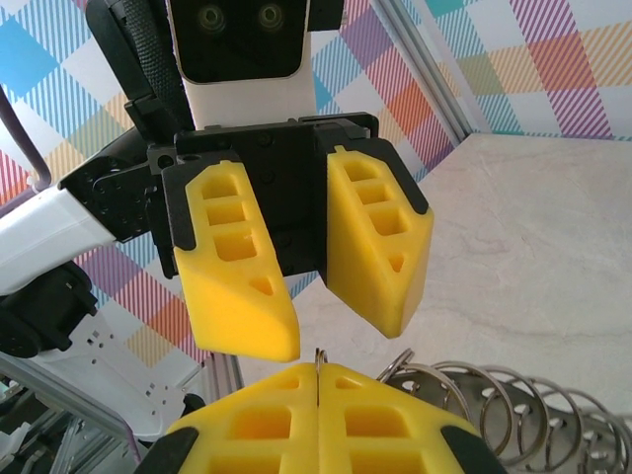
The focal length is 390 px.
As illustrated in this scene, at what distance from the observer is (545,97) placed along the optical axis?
0.646 metres

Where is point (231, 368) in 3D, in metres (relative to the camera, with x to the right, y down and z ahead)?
(-0.162, 0.265, 0.787)

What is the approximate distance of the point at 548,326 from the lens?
0.434m

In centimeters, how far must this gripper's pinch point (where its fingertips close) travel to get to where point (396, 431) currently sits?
2.7

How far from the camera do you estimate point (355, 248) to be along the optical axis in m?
0.123

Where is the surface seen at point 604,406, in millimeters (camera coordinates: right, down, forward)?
(266, 152, 348)

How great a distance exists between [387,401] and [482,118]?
88.3 cm

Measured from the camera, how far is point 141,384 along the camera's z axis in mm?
486

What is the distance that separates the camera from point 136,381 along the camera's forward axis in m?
0.478

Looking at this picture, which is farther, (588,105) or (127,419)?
(588,105)

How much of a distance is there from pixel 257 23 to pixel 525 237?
536mm

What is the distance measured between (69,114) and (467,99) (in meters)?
0.771

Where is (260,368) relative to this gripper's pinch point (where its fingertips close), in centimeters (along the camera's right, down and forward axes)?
(-9.7, 20.9, 63.2)

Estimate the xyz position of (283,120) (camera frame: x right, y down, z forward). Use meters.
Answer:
(-0.011, -0.047, 0.156)

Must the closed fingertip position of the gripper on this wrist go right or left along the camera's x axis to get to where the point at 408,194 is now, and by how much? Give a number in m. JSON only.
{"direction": "right", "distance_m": 0.030}

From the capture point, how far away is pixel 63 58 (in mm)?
647

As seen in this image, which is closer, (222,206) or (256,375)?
(222,206)

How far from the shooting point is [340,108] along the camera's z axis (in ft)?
2.664

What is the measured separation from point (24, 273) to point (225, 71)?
0.972 ft

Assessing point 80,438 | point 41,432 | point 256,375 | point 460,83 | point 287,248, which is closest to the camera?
point 287,248

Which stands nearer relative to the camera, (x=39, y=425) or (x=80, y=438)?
(x=80, y=438)

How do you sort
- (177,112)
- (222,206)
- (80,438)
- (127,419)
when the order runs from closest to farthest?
(222,206) → (177,112) → (127,419) → (80,438)

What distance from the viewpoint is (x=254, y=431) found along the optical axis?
0.238 feet

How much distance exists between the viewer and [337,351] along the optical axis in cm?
62.7

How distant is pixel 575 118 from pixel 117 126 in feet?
2.576

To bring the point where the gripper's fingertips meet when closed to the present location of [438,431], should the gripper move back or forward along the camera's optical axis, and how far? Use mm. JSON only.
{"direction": "back", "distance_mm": 31}

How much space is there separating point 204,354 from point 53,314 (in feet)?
1.717
